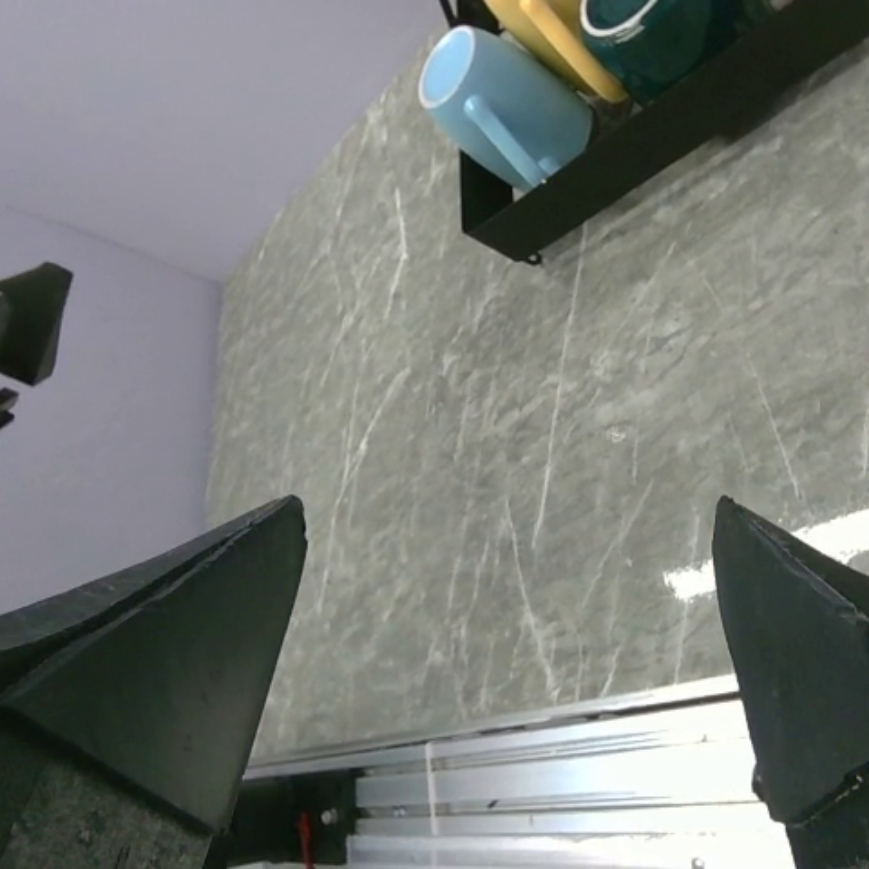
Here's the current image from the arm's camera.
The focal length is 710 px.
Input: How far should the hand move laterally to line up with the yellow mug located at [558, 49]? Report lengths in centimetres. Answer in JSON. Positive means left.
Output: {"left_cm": -2.0}
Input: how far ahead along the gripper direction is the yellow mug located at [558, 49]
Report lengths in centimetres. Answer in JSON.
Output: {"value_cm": 39.1}
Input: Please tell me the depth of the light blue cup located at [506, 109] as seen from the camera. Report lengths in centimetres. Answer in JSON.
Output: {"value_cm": 46.5}
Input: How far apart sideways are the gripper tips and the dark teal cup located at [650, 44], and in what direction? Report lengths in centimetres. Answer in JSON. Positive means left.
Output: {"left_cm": -6.7}
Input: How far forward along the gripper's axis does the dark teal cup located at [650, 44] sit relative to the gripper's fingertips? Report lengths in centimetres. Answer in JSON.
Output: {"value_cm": 31.6}
